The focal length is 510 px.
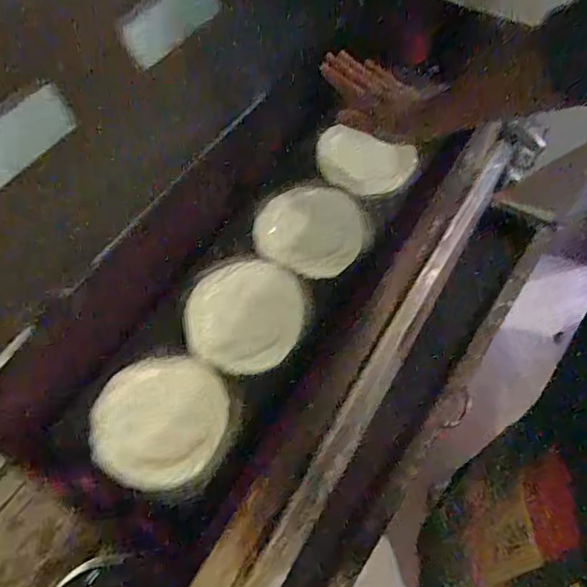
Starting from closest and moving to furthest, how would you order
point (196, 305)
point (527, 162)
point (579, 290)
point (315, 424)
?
point (196, 305) → point (315, 424) → point (527, 162) → point (579, 290)

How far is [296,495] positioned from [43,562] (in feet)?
0.982

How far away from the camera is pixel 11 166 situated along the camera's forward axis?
0.568 meters

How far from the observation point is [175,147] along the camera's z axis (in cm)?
55.5

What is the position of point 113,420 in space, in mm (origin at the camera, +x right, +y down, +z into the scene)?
(-185, 130, 522)

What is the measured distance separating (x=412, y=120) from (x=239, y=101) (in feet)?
0.795

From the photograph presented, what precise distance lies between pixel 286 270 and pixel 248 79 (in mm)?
222

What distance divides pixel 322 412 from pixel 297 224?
24.7 centimetres

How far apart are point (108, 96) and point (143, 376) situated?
0.280m

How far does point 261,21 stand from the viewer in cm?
44.0

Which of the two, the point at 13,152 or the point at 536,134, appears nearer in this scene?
the point at 13,152

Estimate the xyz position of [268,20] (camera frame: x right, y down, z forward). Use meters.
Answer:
(-0.022, -0.239, 0.446)

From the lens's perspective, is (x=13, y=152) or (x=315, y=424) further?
(x=315, y=424)

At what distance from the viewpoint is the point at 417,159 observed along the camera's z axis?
28.61 inches

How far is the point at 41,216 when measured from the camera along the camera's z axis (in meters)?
0.501

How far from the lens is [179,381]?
551 mm

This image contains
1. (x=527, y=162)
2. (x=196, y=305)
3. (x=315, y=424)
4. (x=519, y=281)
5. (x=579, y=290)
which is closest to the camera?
(x=196, y=305)

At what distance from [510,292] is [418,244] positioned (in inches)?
8.18

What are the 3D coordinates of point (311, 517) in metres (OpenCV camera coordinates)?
(0.024, 0.291, 0.660)

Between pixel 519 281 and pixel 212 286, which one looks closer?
pixel 212 286

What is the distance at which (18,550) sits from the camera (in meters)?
0.587

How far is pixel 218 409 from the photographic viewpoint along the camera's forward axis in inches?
21.28

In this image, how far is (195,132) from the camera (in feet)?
1.784
